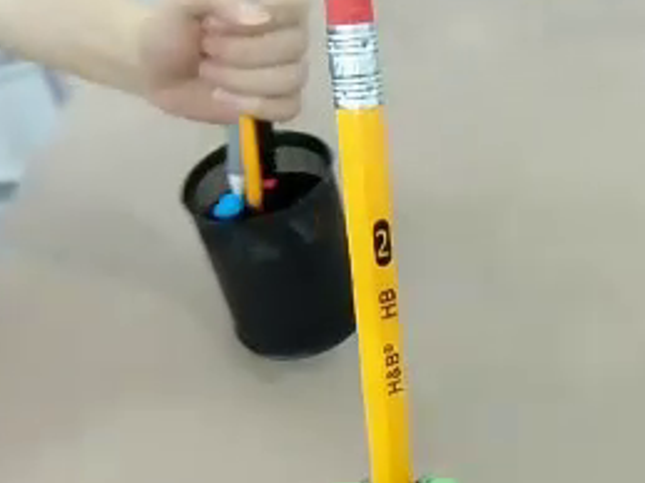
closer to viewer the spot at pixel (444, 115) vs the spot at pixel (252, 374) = the spot at pixel (252, 374)
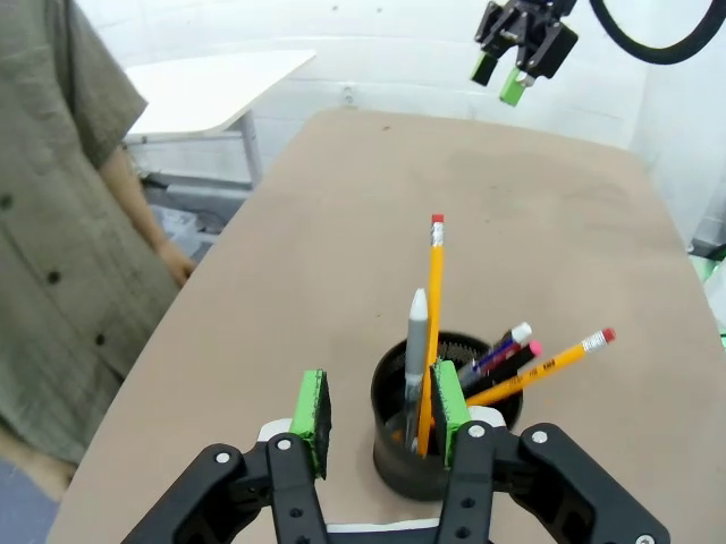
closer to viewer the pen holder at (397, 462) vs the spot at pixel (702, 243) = the pen holder at (397, 462)
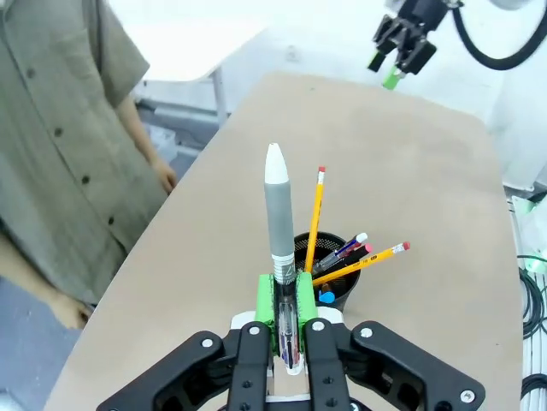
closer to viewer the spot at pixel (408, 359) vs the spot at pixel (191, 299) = the spot at pixel (408, 359)
